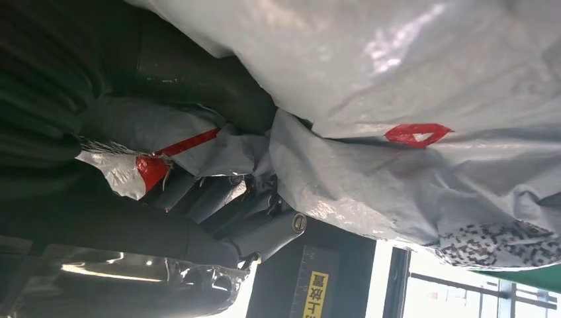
**Question:** Judging from the image, how far is the surface at <255, 283> from the surface at <255, 274>, in cm? Round it. Write numbers in words.
**Answer:** One centimetre

**Question:** Looking at this photo, what's the depth of the surface at <255, 283>, in cm? Round it. Write numbers in words.
**Answer:** Thirty-one centimetres

**Question:** distance camera the surface at <257, 281>
I need it in cm. Round it. Write numbers in words.
**Answer:** Thirty-one centimetres

**Question:** From the camera, how far is the surface at <255, 274>, in cm? Round it. Write numbers in words.
**Answer:** Thirty-one centimetres

